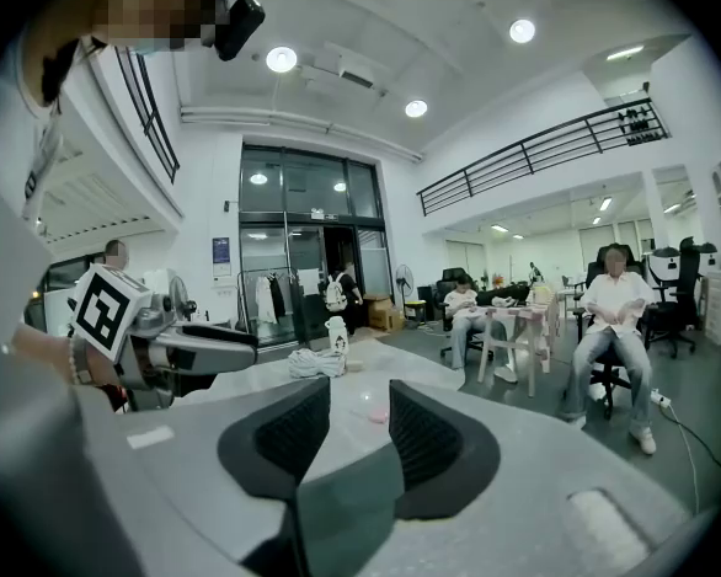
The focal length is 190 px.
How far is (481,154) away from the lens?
10.834 ft

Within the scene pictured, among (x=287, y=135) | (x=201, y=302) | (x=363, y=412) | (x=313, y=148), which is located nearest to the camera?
(x=363, y=412)

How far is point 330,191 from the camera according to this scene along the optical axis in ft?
13.388

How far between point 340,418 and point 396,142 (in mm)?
5886

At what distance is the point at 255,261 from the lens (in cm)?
320.1

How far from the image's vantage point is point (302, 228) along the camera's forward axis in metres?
3.671

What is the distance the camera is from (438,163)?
4.357 metres

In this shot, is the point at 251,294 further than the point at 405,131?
No

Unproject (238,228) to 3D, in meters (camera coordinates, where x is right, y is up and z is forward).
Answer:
(-2.144, 1.061, 2.828)

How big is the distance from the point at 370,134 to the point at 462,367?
16.915 feet

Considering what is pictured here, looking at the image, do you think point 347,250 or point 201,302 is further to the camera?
point 347,250

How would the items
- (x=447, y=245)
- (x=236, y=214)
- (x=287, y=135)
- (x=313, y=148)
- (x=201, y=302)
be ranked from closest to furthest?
(x=201, y=302) → (x=236, y=214) → (x=287, y=135) → (x=313, y=148) → (x=447, y=245)

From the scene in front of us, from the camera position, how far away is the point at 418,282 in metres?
4.797

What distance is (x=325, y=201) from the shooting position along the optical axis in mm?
4001

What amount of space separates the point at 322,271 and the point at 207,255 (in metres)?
2.205

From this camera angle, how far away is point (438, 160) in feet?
14.280

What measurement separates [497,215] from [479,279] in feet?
10.797

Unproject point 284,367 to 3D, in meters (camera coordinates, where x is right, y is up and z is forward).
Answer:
(-0.331, -0.346, 0.745)

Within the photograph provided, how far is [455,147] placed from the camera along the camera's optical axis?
3.812 metres

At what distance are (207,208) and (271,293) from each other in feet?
6.287

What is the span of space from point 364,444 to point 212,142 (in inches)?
189.27

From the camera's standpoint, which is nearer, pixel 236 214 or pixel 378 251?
pixel 236 214

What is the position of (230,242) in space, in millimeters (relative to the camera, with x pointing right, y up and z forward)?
(-2220, 782, 2752)
